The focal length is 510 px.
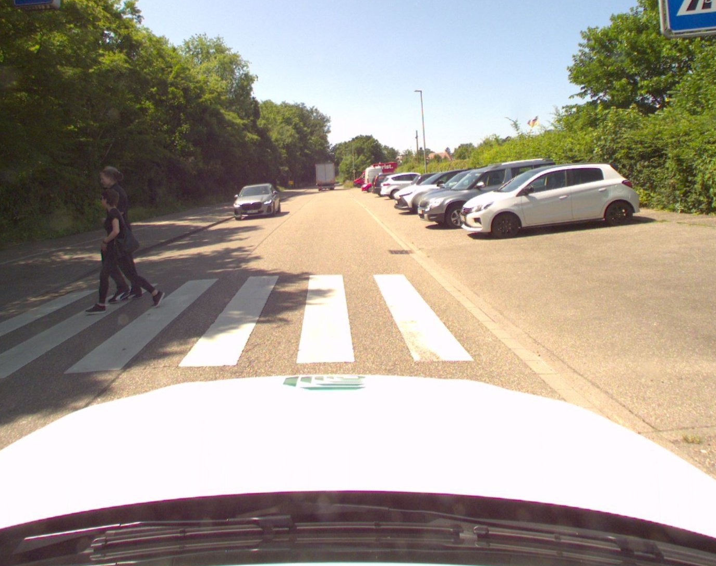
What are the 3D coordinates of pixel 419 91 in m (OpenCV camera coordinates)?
(5.06, -15.72, 40.56)

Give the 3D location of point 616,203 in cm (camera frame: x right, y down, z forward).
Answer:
(561, -178, 1149)

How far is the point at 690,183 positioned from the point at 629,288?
24.6 ft

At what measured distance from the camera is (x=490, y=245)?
10.7m

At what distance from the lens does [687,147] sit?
1247 centimetres

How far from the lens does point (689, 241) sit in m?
8.88

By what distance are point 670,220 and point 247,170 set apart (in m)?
51.5

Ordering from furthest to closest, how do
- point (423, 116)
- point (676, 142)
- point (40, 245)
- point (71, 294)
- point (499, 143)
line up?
1. point (423, 116)
2. point (499, 143)
3. point (40, 245)
4. point (676, 142)
5. point (71, 294)

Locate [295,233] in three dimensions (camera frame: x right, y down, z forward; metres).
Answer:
(-1.90, -1.45, 14.84)

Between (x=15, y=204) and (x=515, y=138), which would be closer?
(x=15, y=204)

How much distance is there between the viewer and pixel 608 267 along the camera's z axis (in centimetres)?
769

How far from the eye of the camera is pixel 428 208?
1445cm

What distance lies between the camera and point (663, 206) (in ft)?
43.6

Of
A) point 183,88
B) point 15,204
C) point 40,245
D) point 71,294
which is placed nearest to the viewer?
point 71,294

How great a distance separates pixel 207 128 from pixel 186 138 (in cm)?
631

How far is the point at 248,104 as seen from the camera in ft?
195

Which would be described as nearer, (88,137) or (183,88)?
(88,137)

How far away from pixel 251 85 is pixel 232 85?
8.75 feet

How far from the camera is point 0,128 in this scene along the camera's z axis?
46.7 feet

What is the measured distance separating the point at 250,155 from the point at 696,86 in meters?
43.4

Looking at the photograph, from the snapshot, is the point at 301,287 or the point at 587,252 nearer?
the point at 301,287

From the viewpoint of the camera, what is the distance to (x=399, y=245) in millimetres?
11966

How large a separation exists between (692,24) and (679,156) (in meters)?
9.93
